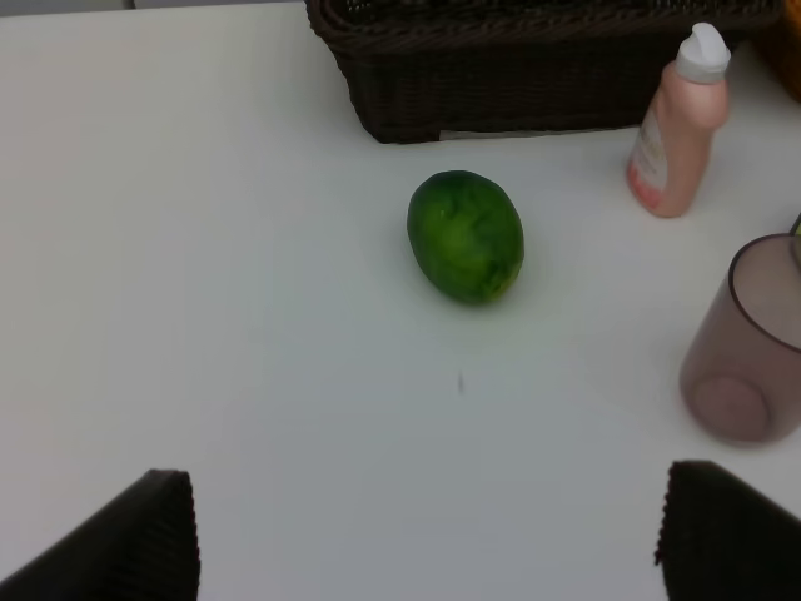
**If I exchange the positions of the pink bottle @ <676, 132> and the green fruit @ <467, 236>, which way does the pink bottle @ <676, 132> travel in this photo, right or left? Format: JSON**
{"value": "left"}

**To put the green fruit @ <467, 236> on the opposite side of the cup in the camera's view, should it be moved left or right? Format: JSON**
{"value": "right"}

